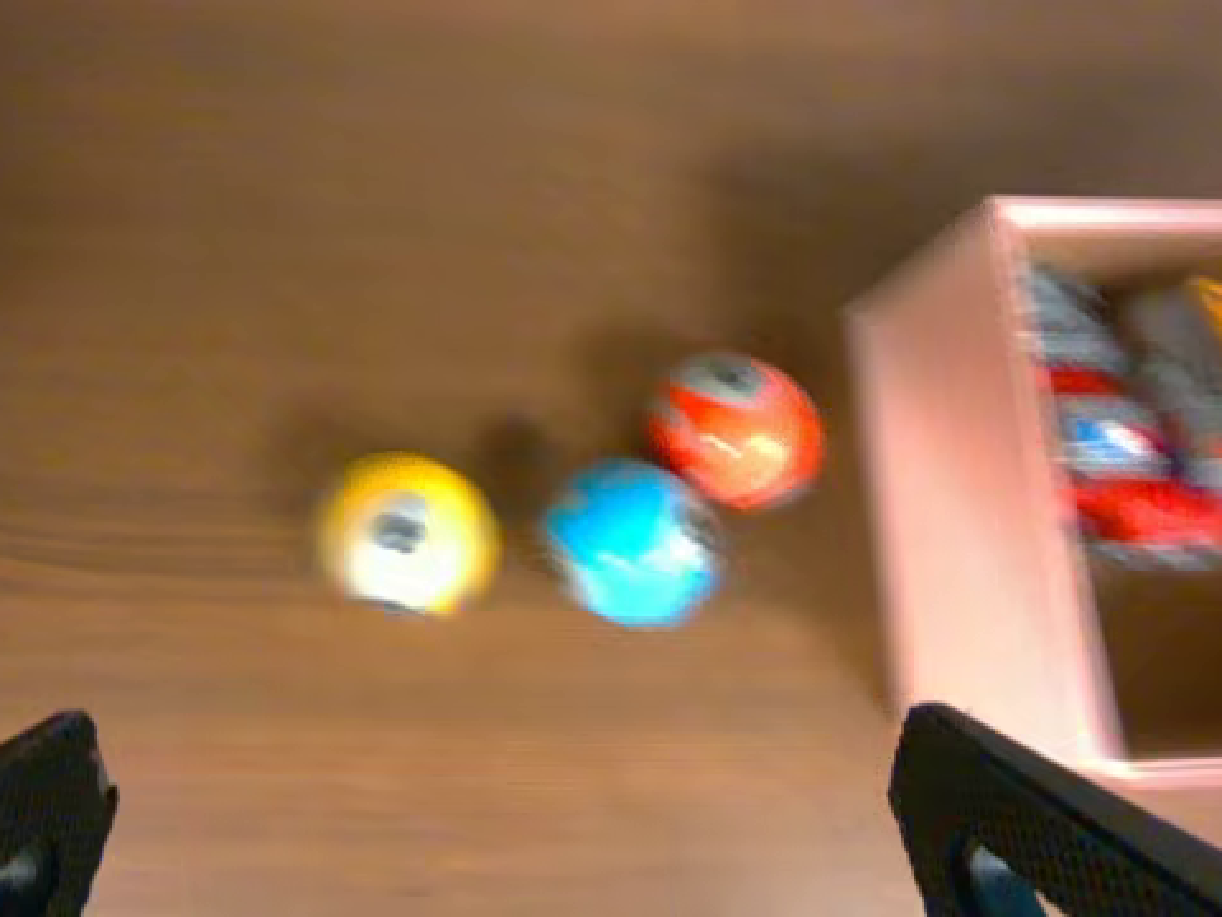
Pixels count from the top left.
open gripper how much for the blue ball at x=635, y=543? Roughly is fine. 7 centimetres
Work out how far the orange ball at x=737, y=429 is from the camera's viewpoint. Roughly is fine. 31 centimetres
